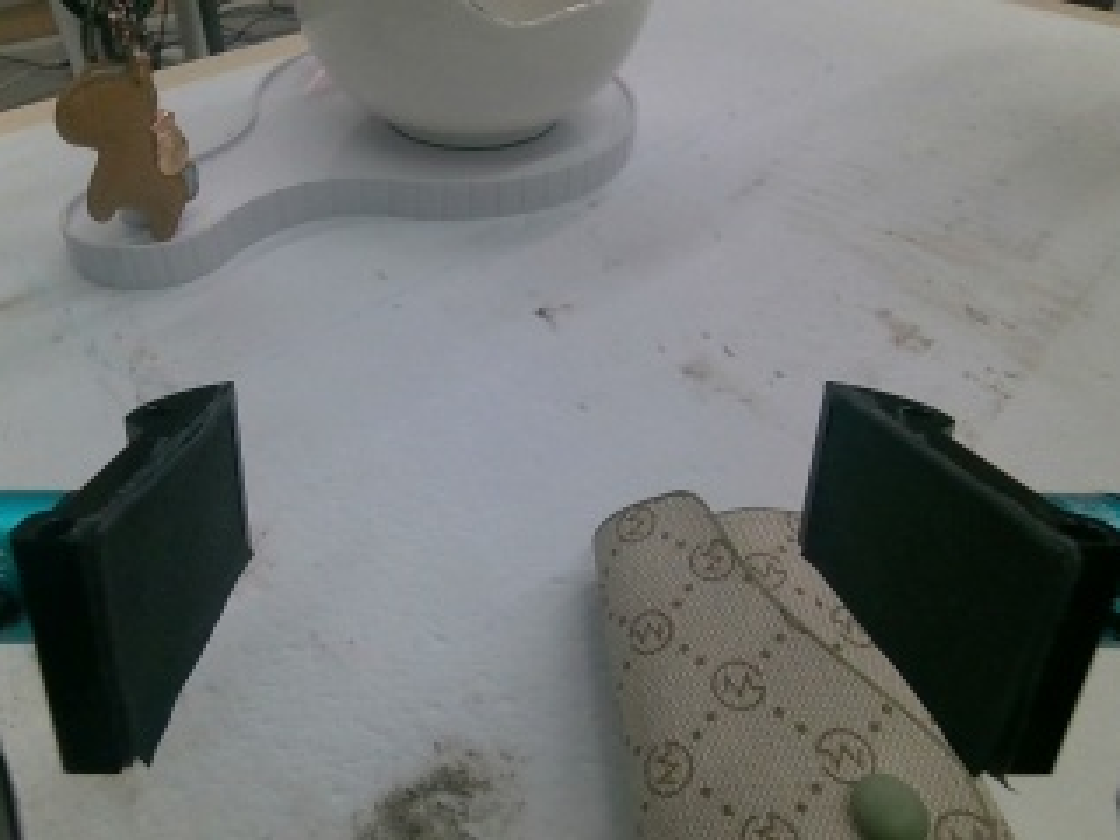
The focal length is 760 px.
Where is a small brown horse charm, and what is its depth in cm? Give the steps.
Position in the image: (110, 117)
Edge pixels: (96, 66), (161, 240)
Apparent span = √((161 − 96)² + (240 − 66)²) = 186 px
Actual span ≈ 5.6 cm
Distance = focal length × actual span / apparent span = 760 × 5.6 / 186 = 22.9 cm
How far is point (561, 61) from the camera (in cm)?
25.9
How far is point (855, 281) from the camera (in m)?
0.269
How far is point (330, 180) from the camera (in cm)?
28.4
